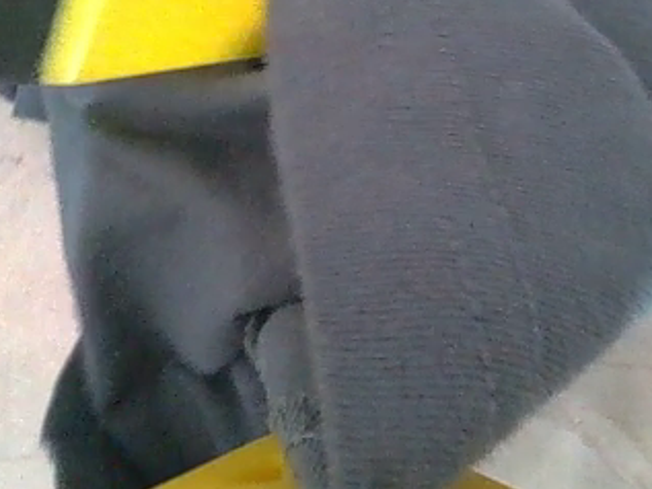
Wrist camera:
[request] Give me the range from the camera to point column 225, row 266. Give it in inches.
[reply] 5.6 in
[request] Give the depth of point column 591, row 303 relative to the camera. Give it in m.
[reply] 0.073 m
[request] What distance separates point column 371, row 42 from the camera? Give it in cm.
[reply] 8.2 cm
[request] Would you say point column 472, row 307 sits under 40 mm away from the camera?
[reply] no
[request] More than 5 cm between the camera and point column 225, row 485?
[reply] yes
